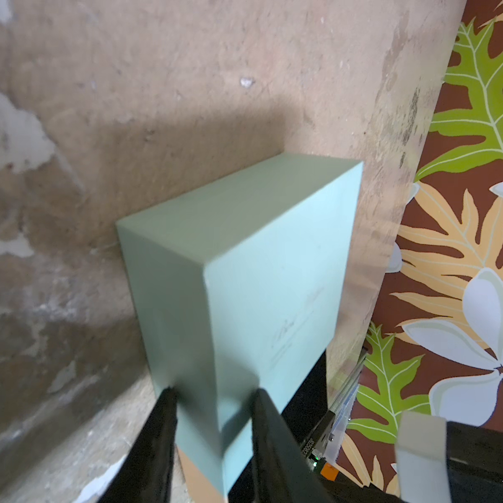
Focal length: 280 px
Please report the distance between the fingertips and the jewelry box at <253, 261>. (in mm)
54

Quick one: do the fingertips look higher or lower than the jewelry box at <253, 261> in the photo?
lower

